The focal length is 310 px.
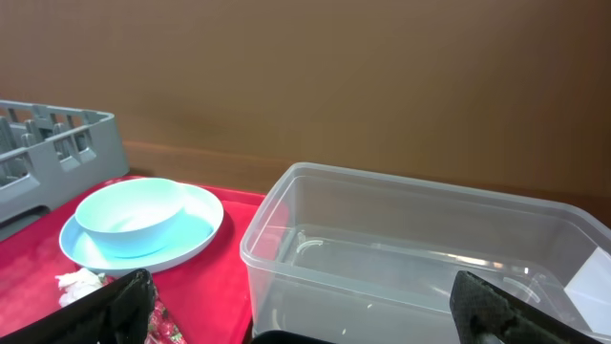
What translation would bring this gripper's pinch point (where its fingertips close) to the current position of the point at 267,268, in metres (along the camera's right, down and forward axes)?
(-0.024, 0.034, 0.122)

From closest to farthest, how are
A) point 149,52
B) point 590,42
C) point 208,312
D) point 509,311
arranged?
point 509,311, point 208,312, point 590,42, point 149,52

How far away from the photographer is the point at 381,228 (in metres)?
0.38

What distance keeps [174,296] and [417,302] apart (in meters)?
0.23

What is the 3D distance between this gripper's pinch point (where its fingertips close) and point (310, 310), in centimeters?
16.6

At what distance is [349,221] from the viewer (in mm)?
386

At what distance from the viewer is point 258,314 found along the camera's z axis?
260 millimetres

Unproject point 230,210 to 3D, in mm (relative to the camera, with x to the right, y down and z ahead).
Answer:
(-104, 58, 449)

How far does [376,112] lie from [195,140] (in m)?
0.36

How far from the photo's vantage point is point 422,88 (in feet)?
1.62

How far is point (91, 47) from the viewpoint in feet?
1.95

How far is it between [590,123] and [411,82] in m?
0.27

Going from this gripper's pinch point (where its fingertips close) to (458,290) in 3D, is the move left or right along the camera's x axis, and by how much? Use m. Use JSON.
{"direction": "right", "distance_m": 0.046}

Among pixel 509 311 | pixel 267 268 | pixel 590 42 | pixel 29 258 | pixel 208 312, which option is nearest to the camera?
pixel 509 311

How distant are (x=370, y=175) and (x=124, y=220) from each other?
32.2cm

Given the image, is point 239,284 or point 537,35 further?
point 537,35

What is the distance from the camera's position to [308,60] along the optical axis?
20.28 inches

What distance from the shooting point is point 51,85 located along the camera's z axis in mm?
653

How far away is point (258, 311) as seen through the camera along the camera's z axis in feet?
0.84

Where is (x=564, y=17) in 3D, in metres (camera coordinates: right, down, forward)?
(0.357, -0.208, 0.418)

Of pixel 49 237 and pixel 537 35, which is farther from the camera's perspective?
pixel 537 35

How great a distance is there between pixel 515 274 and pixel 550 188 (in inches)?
9.90

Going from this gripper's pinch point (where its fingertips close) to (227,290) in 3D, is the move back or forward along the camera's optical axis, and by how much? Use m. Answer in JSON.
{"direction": "forward", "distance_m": 0.225}

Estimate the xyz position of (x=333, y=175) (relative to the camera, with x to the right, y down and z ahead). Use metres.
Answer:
(0.036, 0.005, 0.357)

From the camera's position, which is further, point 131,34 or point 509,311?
point 131,34

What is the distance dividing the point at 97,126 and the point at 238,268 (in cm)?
32.3

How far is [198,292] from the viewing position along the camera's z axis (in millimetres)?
314
